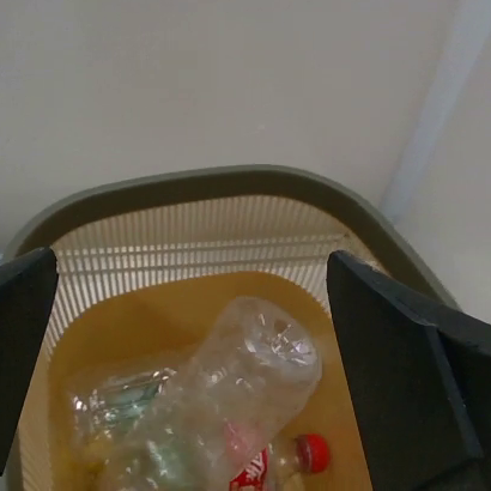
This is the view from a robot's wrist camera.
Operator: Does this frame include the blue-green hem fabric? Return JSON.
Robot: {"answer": false}
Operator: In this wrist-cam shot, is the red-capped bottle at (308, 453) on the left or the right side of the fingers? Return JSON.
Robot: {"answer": "right"}
